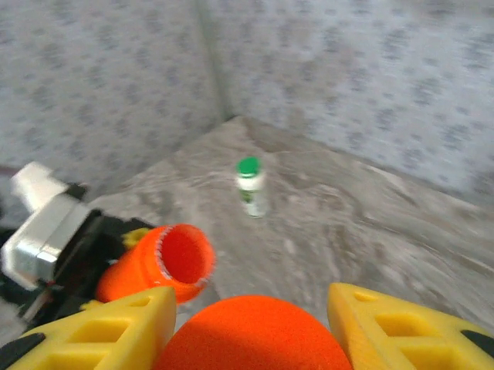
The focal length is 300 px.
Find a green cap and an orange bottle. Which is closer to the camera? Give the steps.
Green cap: at (249, 166), depth ≈ 50.0 cm
Orange bottle: at (174, 256), depth ≈ 18.7 cm
Depths: 18.7 < 50.0
Closer: orange bottle
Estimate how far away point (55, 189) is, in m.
0.196
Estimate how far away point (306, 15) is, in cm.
55.4
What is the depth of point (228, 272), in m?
0.476
